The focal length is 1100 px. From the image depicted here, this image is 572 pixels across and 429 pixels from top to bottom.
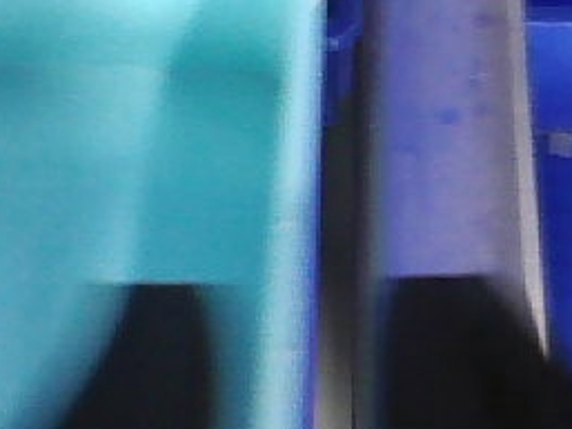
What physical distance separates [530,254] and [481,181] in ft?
0.067

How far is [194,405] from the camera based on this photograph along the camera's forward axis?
9.3 centimetres

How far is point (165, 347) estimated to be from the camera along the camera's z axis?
0.097 metres

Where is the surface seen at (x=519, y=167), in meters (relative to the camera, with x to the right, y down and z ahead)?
(0.057, -0.011, 0.272)

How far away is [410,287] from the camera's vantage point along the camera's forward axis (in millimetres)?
111

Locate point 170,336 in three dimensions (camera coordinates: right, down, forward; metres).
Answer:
(-0.010, 0.010, 0.099)

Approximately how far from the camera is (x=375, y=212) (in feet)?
0.888

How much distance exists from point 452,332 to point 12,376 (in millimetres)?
215

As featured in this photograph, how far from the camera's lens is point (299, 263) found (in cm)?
21.1

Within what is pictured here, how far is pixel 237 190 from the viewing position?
0.960 feet

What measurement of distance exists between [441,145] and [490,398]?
0.174 meters

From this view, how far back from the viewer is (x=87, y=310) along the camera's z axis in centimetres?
30.9

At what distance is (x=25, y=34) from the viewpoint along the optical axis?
26.5 centimetres

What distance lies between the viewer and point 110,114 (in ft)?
0.899

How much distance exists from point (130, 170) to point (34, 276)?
42 millimetres

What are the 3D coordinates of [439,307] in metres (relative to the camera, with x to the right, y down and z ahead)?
(0.015, 0.009, 0.109)

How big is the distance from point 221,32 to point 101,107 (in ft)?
0.120
